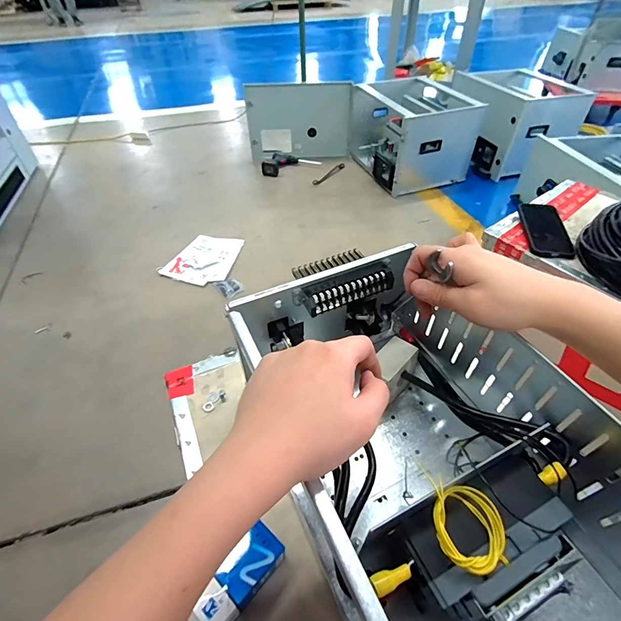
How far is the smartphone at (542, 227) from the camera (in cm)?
73.5
